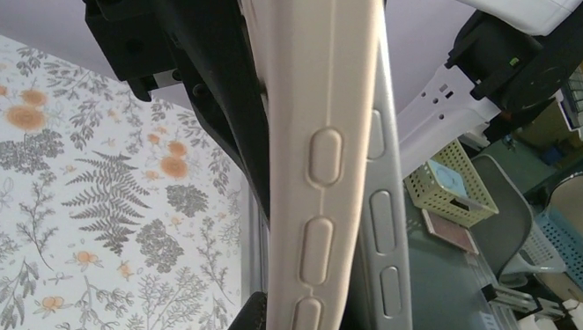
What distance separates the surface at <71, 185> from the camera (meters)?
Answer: Seen from the camera, the surface at <71, 185> lies at a depth of 0.457 m.
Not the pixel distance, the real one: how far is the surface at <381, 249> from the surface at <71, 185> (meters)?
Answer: The direct distance between the surface at <381, 249> and the surface at <71, 185> works out to 0.486 m.
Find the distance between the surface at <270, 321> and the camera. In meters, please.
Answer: The z-distance from the camera to the surface at <270, 321> is 0.061 m.
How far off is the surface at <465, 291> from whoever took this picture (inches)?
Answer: Relative to the camera, the surface at <465, 291> sits at a depth of 29.7 in.
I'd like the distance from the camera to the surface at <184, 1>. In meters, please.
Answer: The depth of the surface at <184, 1> is 0.091 m.
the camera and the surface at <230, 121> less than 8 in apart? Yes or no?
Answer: Yes.
